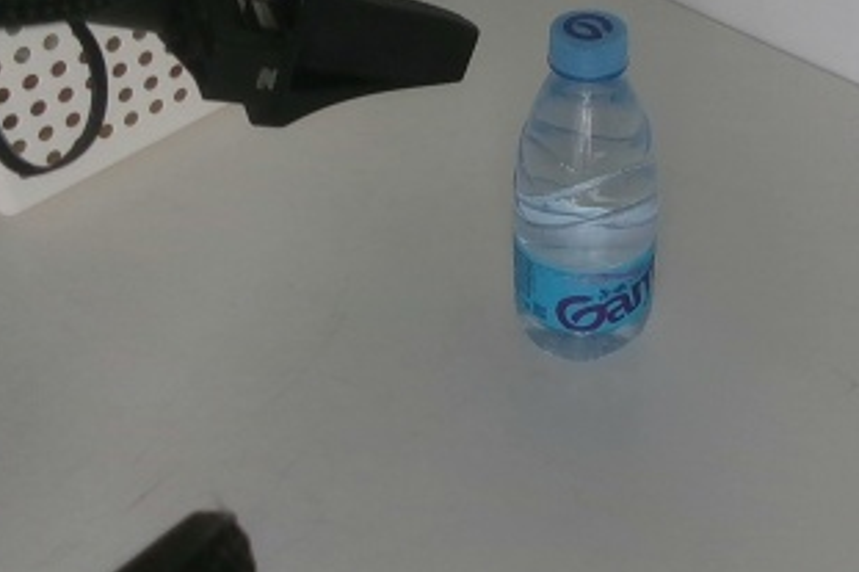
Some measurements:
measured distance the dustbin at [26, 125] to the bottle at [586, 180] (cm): 30
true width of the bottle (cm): 6
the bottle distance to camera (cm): 51
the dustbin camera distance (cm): 62
